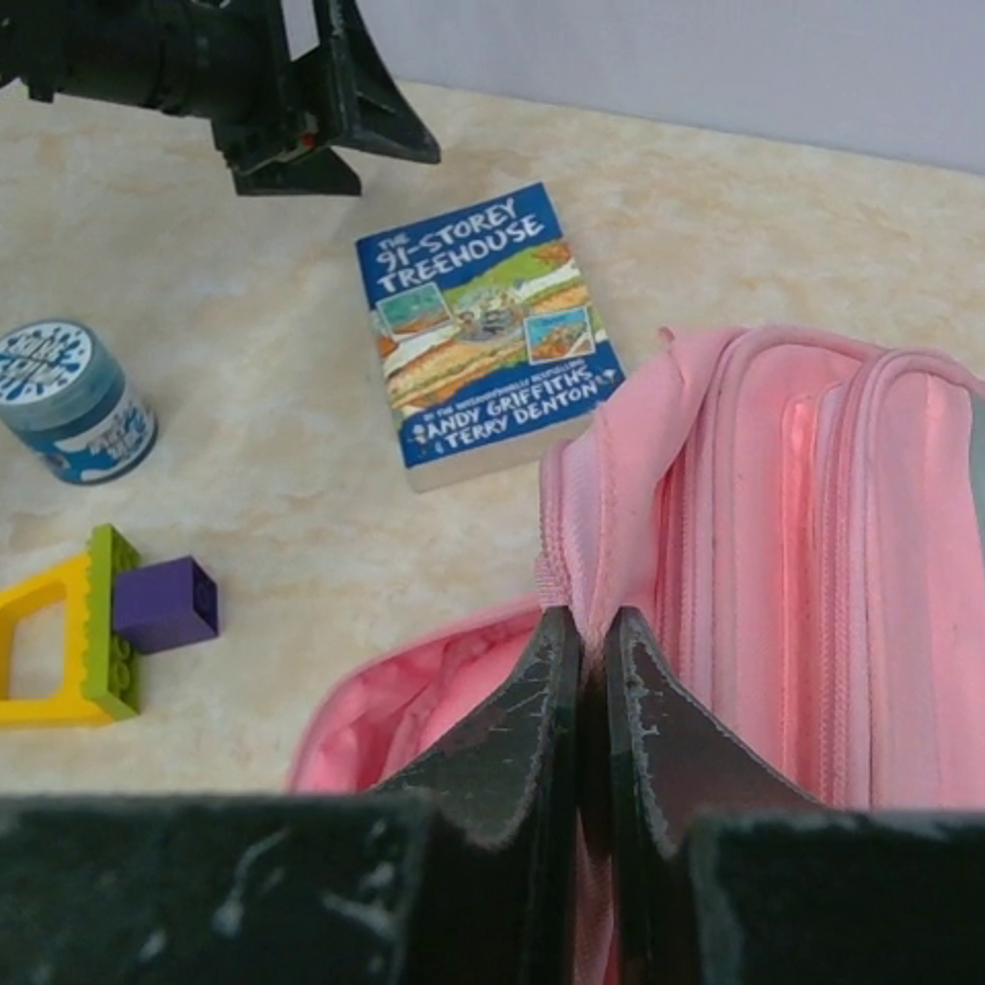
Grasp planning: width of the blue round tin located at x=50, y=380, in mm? 64mm
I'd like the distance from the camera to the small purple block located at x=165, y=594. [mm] 428mm
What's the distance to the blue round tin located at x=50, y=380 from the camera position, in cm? 45.7cm
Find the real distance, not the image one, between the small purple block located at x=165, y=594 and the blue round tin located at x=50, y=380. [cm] 13.4cm
